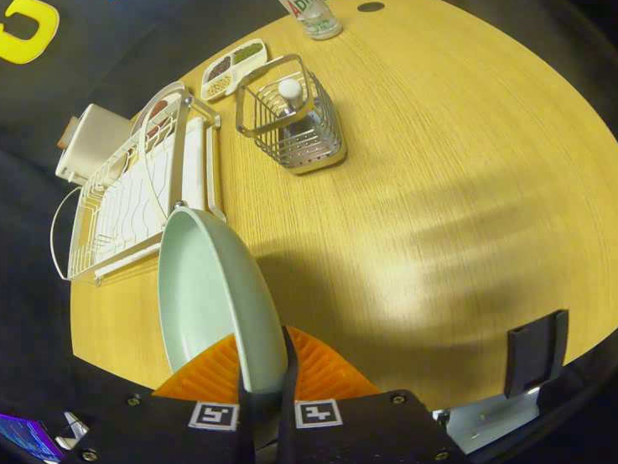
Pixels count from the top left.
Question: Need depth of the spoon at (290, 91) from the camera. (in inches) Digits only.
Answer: 7.6

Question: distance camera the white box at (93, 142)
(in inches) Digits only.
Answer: 17.6

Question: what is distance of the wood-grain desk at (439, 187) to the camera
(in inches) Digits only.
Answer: 8.5

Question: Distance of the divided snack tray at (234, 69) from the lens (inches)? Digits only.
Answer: 16.3

